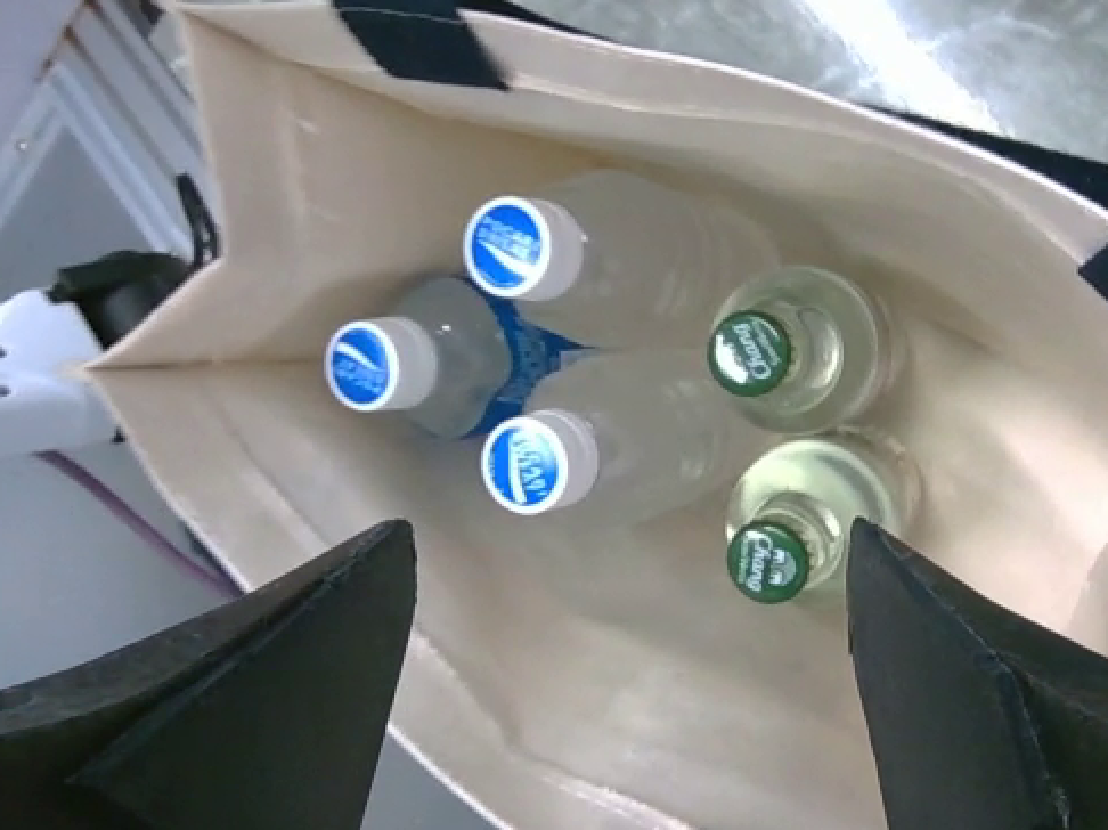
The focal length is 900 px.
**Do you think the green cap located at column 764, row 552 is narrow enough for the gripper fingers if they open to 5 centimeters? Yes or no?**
yes

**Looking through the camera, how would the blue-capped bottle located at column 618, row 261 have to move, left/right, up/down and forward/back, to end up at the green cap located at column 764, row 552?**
right 4.7 centimeters; down 9.5 centimeters; back 1.5 centimeters

